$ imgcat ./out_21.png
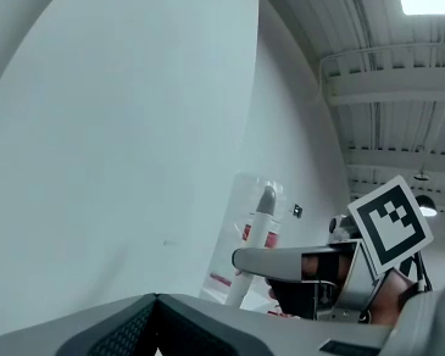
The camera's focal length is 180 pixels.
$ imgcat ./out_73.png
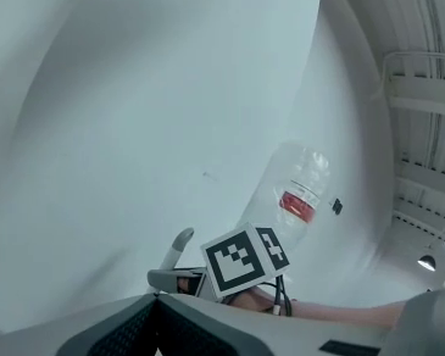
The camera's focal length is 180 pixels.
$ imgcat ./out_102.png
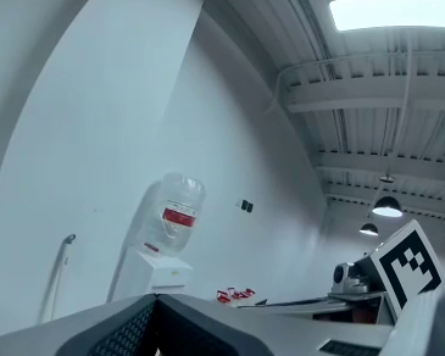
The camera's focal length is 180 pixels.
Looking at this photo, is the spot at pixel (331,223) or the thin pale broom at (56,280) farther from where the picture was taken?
the spot at pixel (331,223)
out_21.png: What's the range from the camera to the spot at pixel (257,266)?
18.6 cm
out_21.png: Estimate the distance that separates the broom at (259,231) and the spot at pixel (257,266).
4.5 cm
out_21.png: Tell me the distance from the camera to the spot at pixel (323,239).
283.7 cm
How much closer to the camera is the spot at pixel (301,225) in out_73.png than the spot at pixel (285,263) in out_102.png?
268.4 cm
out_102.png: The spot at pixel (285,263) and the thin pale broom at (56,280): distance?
368.8 cm
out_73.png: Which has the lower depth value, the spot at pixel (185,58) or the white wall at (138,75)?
the white wall at (138,75)
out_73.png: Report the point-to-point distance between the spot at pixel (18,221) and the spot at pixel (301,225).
83.3 cm
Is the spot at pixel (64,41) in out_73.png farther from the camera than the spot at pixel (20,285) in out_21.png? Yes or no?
yes
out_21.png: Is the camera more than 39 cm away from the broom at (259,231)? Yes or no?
no
